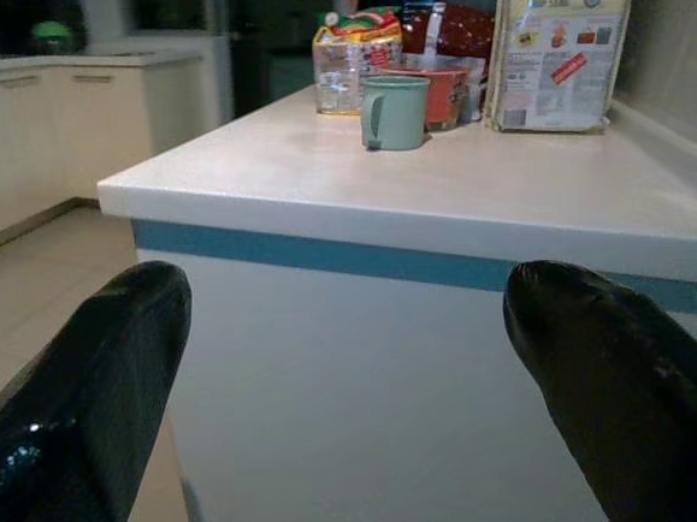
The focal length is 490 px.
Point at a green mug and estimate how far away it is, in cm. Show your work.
Position in the image: (393, 110)
Opposite edges: (361, 110), (426, 110)
Size in pixels = 426 - 361 = 65 px
True size ≈ 7.6 cm
Depth = focal length · true size / size in pixels = 490 · 7.6 / 65 = 57.3 cm
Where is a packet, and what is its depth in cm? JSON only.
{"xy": [559, 41], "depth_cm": 60.0}
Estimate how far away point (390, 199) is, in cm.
41.9
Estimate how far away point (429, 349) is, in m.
0.442
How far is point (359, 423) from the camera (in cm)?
50.4
